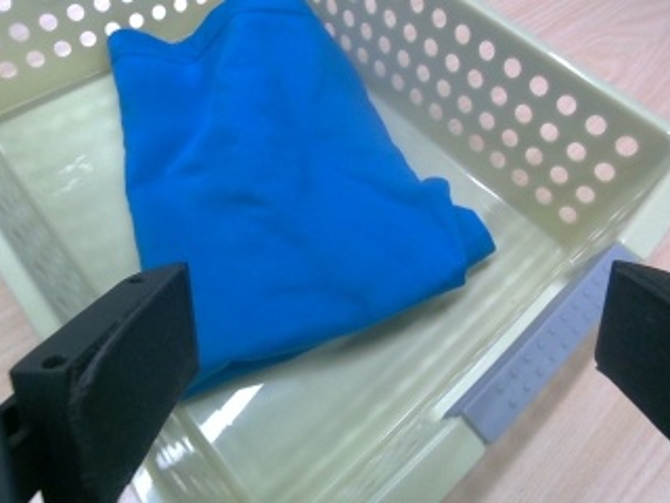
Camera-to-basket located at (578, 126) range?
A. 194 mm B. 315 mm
A

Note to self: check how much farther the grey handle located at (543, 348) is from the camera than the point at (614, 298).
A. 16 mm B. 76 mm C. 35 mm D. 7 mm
C

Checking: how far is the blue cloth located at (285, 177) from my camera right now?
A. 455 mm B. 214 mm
B

